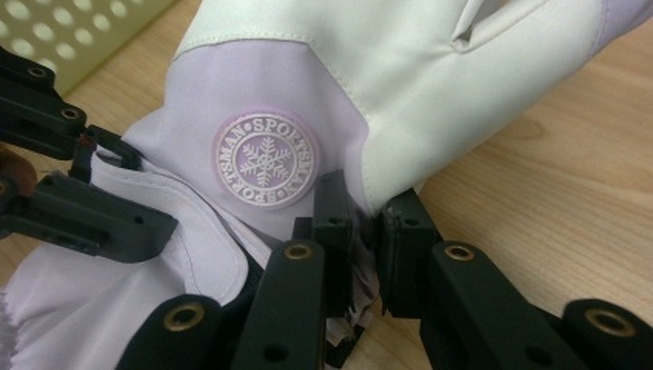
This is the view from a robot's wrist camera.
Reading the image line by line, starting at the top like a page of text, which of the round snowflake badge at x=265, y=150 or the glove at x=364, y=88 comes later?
the round snowflake badge
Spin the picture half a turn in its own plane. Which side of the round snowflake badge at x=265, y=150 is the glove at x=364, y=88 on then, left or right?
left
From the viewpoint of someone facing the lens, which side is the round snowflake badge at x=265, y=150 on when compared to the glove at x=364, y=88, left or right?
right
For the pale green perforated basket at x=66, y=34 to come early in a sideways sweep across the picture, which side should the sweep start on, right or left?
left
